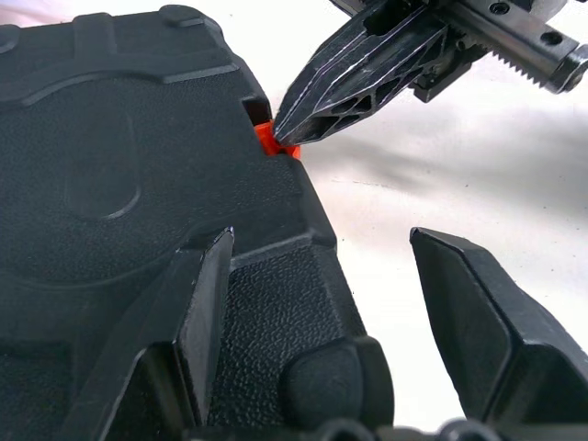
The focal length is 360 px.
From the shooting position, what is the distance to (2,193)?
0.122m

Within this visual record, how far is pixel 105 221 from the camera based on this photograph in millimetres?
116

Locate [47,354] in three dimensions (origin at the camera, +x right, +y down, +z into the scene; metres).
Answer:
(-0.066, 0.036, 0.096)

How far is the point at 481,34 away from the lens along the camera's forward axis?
12.2 centimetres

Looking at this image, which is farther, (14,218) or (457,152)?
(457,152)

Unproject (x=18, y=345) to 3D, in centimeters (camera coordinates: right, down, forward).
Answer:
(-7.4, 3.3, 9.6)

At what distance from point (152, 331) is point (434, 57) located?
135mm

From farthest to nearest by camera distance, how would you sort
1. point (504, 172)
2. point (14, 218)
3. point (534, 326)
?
point (504, 172)
point (14, 218)
point (534, 326)

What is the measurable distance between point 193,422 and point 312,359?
0.032 m

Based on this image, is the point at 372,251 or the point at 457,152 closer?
the point at 372,251

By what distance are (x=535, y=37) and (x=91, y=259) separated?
15.3cm

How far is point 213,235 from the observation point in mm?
102

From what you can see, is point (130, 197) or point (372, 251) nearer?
point (130, 197)

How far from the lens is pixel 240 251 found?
109 millimetres

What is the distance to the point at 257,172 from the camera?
0.127 meters

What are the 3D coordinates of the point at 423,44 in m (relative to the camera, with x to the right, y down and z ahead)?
(0.046, -0.063, 0.128)

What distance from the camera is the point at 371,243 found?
0.173m

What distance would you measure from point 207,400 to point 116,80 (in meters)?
0.141

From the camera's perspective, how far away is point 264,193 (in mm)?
122

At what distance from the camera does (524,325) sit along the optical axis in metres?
0.061

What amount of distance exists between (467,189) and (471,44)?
0.270 feet

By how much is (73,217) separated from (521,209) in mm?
204

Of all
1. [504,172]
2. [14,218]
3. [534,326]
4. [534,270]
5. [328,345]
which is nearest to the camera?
[534,326]
